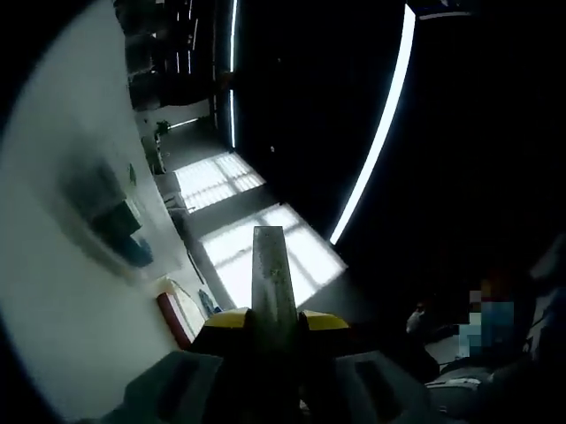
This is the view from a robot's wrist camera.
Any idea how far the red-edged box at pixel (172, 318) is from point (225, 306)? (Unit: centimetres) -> 239
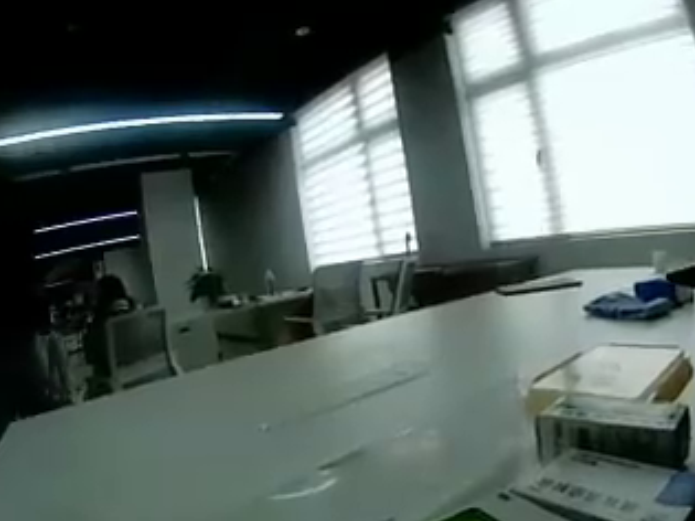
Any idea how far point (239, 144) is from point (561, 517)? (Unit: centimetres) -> 616
